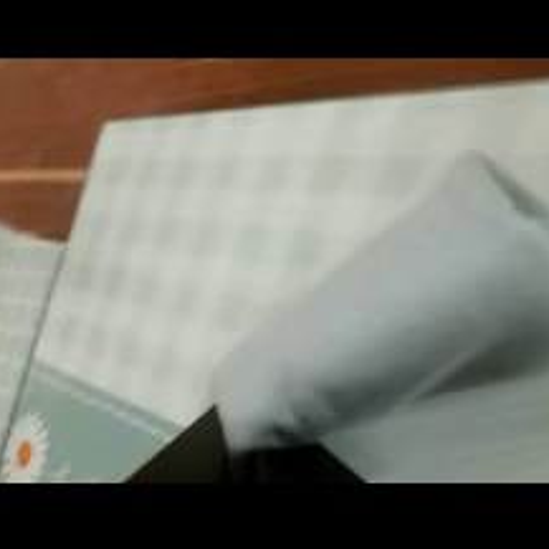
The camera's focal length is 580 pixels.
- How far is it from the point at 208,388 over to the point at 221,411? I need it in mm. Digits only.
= 468
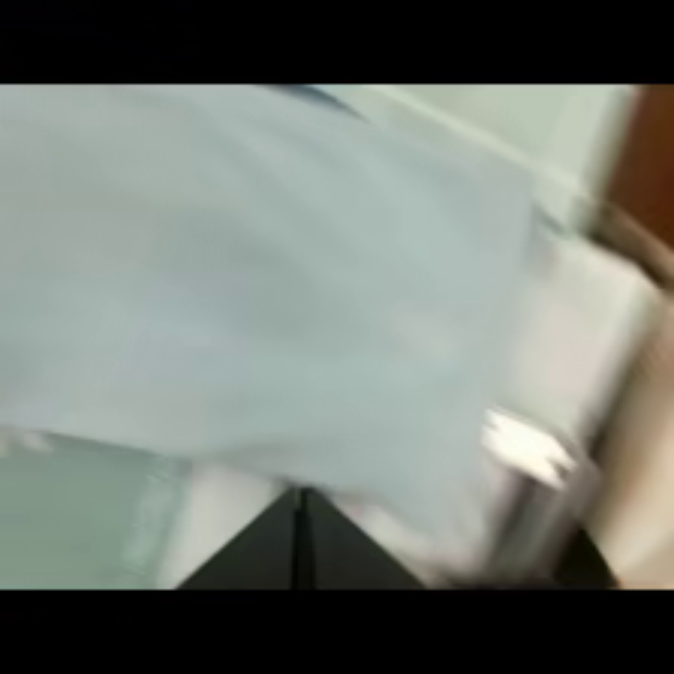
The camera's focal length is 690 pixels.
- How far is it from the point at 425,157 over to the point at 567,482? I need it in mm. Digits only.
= 234
